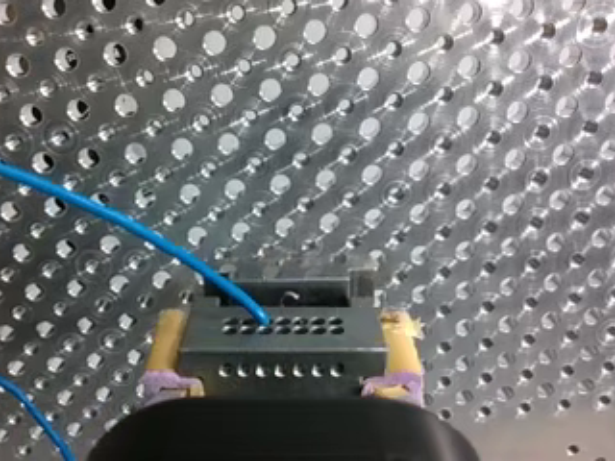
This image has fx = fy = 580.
Operator: The perforated worktop at <491, 145>: more than 60 cm from the lens or not? Reply YES or NO.
Robot: NO
Operator: please estimate depth for the spot at <216, 152>
Give it in centimeters.
Robot: 24.6
Operator: distance from camera to the spot at <575, 275>, in centimeters?
Robot: 27.2
Operator: Compute the depth of the spot at <573, 289> in camera coordinates. Give it in centimeters.
Robot: 27.4
Operator: Looking at this photo, what's the depth of the spot at <106, 317>, in centimeters?
Robot: 27.0
